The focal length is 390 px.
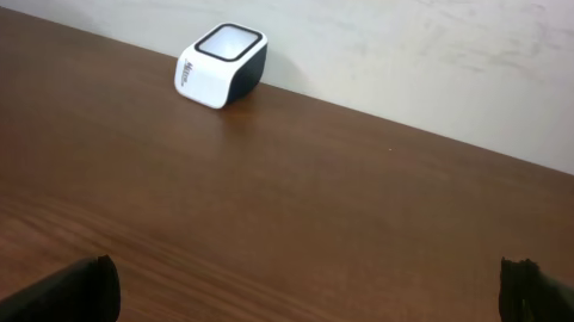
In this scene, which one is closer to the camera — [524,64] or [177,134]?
[177,134]

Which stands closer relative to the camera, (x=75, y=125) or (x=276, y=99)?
(x=75, y=125)

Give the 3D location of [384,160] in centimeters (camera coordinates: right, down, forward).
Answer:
(12.7, -0.1, 49.9)

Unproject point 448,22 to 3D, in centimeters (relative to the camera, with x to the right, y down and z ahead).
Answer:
(22.1, -19.1, 51.3)

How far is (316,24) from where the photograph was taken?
1.878 ft

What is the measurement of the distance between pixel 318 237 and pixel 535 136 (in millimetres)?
402

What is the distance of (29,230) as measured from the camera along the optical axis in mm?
308

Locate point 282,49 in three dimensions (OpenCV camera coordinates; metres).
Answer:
(-0.007, -0.178, 0.609)

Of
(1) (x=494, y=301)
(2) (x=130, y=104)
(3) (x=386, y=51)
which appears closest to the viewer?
(1) (x=494, y=301)

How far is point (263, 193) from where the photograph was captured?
1.306 feet

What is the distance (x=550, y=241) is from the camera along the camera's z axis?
0.41 metres

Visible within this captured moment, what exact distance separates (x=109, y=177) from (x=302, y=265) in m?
0.20

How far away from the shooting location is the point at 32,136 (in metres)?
0.41

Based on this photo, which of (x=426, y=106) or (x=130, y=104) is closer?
(x=130, y=104)

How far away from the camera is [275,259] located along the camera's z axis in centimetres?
32.8

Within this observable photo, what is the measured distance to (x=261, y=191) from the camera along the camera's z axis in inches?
15.81

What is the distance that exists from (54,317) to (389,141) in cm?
50.9

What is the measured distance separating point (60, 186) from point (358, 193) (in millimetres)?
293

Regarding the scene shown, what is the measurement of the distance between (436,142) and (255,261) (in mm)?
367

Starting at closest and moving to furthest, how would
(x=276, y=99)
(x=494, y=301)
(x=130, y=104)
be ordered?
(x=494, y=301) < (x=130, y=104) < (x=276, y=99)

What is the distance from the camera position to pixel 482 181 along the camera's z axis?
19.62 inches

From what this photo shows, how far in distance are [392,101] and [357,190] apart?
8.71 inches

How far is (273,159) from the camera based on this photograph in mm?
456
